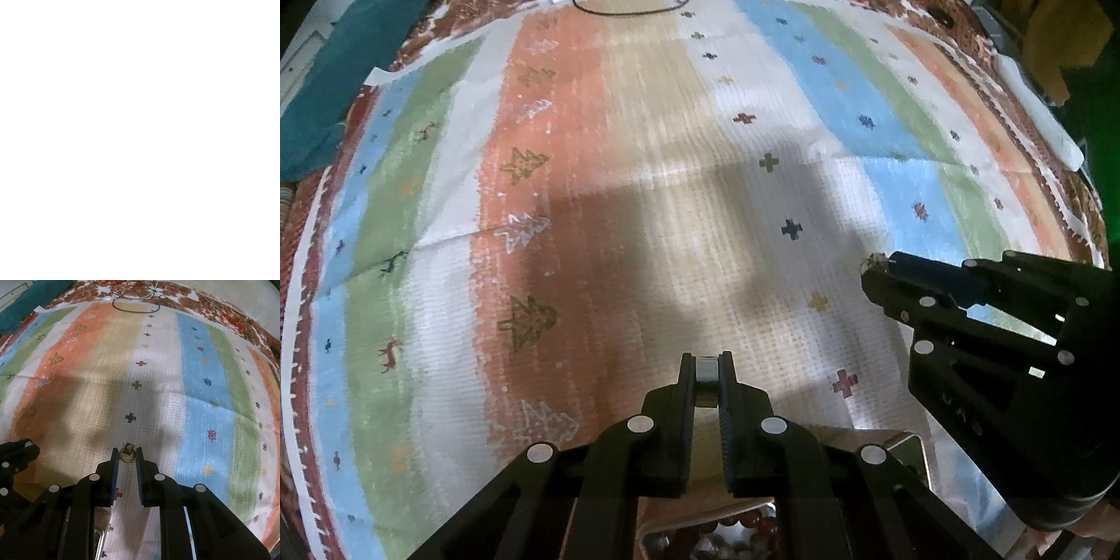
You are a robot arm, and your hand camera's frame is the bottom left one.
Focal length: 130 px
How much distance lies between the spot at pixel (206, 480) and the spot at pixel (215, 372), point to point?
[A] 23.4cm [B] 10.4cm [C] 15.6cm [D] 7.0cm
A
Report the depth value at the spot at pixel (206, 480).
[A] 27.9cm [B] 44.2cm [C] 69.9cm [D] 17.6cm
D
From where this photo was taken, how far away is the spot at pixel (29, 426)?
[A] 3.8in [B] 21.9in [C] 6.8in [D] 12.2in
C
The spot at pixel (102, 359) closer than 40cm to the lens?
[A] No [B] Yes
B
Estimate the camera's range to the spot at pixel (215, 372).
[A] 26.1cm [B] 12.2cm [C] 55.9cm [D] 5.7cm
A
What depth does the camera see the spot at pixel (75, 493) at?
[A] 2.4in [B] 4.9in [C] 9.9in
A
